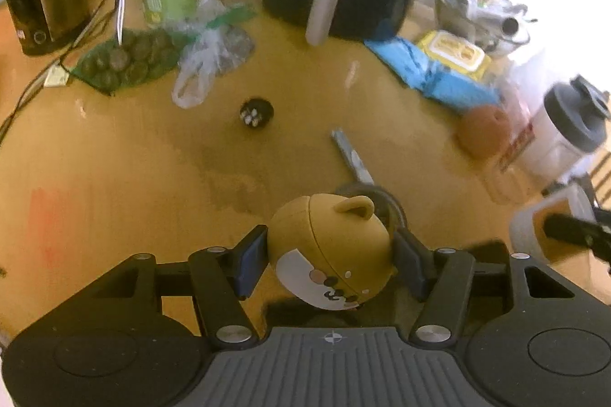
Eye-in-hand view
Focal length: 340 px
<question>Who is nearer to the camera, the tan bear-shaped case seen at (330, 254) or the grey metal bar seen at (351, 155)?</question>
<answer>The tan bear-shaped case</answer>
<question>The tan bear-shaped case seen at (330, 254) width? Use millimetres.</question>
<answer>48 millimetres</answer>
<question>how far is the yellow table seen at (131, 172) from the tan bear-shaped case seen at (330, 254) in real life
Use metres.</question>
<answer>0.30 metres</answer>
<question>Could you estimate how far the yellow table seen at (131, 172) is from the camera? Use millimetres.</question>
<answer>328 millimetres</answer>
